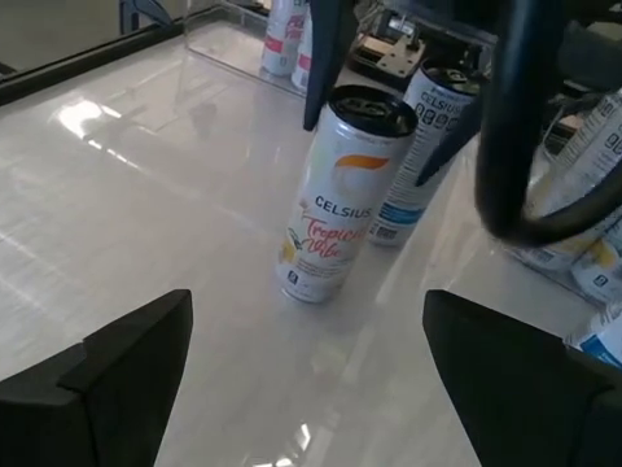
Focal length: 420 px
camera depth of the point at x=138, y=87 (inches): 20
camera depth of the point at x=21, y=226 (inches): 12
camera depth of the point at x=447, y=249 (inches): 17
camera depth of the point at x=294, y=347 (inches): 12
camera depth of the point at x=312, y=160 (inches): 10
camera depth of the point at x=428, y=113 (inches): 12
